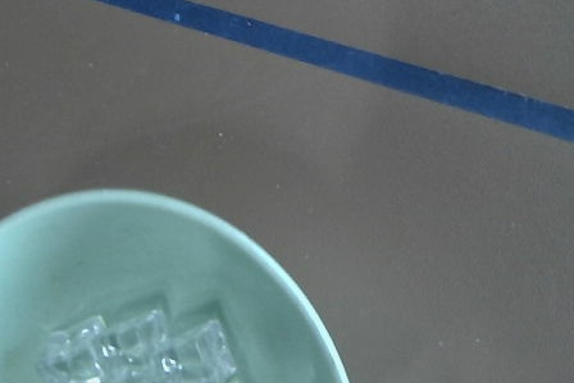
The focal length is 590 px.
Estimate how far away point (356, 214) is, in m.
0.200
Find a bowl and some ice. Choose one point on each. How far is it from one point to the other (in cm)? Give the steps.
Bowl: pixel (19, 260), depth: about 18.1 cm
Ice: pixel (146, 369), depth: about 19.3 cm
Offset across the image: about 5.2 cm
Depth offset = 19.3 - 18.1 = 1.2 cm
Straight-line distance = sqrt(offset across the image^2 + depth offset^2) = sqrt(5.2^2 + 1.2^2) = 5.3 cm
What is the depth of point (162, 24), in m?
0.223
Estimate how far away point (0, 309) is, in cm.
18.3
